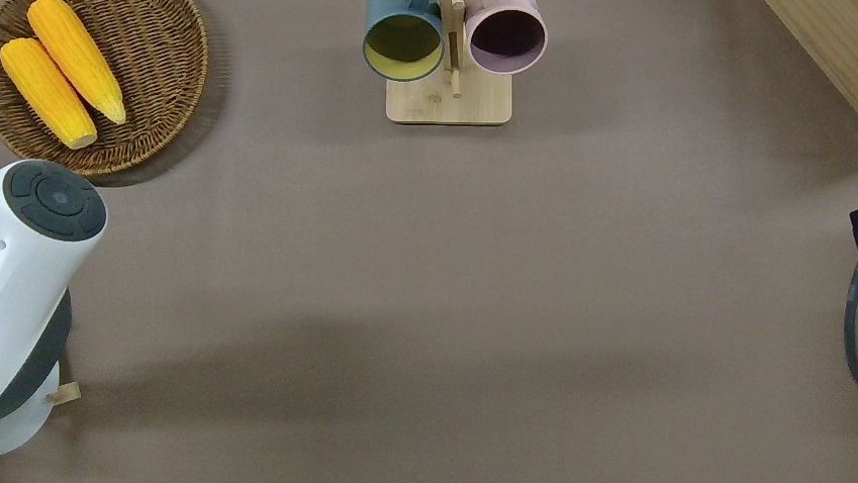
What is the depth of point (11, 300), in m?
0.438
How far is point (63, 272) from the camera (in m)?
0.468
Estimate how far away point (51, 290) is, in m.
0.461
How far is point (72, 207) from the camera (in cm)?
47.2
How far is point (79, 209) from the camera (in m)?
0.474
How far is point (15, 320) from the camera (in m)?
0.438
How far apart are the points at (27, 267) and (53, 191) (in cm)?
5.3
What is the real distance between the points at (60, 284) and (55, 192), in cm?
6.2
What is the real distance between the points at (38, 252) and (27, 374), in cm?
7.7
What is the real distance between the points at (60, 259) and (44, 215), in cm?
3.1
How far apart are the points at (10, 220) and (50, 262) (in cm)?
3.5
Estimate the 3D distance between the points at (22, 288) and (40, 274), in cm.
1.3
